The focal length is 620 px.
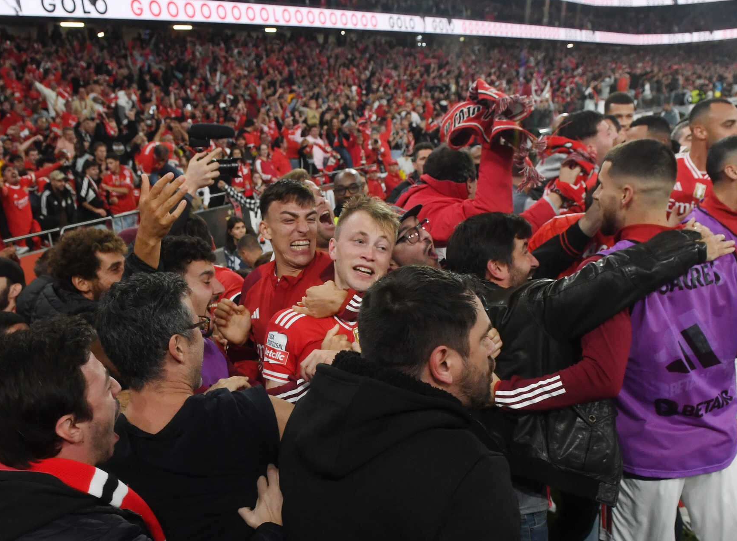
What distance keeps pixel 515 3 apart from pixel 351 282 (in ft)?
121

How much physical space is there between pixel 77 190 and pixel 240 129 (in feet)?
18.0

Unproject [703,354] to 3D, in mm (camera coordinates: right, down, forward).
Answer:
(1159, 292, 2124)

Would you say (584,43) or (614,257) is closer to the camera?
(614,257)

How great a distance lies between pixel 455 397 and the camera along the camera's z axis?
1374 millimetres

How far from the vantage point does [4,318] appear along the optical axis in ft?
8.88

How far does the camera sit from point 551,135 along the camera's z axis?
411 cm

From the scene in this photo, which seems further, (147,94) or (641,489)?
(147,94)

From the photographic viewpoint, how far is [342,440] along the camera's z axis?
4.12 feet

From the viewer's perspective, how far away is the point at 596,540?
2.50 metres

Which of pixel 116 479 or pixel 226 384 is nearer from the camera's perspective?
pixel 116 479

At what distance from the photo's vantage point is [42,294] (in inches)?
129

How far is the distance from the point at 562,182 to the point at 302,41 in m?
19.8

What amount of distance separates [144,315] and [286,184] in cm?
132

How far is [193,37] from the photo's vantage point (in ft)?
59.7

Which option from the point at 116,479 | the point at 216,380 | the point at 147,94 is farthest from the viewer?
the point at 147,94

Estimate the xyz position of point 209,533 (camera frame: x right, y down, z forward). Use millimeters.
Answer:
(-406, 674, 1581)

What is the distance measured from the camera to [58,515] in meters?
1.29

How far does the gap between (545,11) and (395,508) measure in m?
38.8

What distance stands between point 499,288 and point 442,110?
19815mm

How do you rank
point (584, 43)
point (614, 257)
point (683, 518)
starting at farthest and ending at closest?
point (584, 43) > point (683, 518) > point (614, 257)

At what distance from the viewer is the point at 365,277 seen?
2.34 m

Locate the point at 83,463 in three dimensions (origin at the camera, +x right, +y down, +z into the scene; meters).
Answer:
(-0.67, 0.45, 1.46)
